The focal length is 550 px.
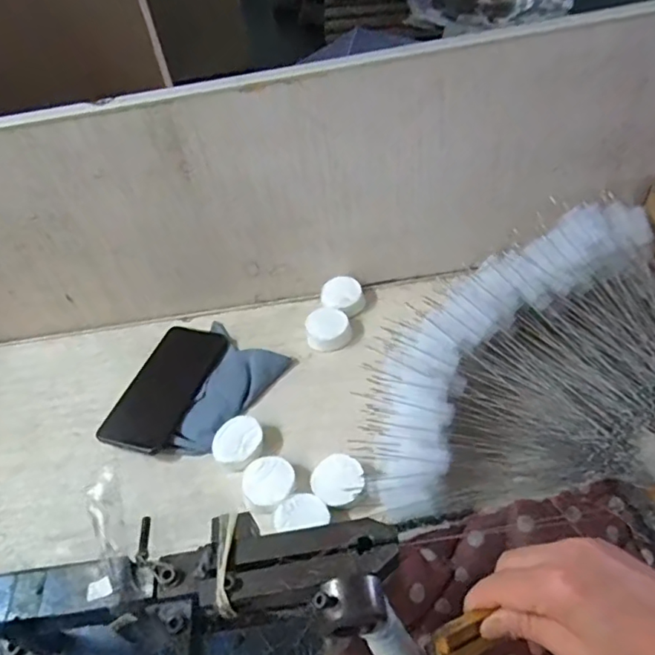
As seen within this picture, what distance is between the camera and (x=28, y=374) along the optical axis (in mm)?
652

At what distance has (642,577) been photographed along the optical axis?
0.292 metres

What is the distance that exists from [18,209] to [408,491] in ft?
1.555

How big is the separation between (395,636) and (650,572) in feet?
0.482

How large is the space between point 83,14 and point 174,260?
0.908 metres

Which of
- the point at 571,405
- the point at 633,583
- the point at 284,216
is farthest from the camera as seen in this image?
the point at 284,216

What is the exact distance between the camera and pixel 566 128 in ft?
1.860

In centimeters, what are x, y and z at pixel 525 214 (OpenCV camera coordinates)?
(22.4, -12.7, 62.6)

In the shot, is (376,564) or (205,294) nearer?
(376,564)

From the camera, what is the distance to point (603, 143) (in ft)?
1.912

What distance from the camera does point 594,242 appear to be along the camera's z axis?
561 millimetres

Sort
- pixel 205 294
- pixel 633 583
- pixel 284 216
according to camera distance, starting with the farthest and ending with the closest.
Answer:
pixel 205 294, pixel 284 216, pixel 633 583

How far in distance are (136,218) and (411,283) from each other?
1.066 ft

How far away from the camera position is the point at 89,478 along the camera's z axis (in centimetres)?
55.4

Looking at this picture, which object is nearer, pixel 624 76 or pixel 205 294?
pixel 624 76

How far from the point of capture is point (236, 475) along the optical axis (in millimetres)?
532

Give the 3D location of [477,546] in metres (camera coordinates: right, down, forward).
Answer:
(0.112, 0.163, 0.410)

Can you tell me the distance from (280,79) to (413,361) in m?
0.281

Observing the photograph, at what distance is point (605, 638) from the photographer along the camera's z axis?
277mm

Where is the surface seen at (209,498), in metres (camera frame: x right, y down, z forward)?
(-0.112, 0.162, 0.522)

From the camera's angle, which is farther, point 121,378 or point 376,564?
point 121,378

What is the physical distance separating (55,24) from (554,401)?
1.303m

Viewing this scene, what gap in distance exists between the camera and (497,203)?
24.52 inches
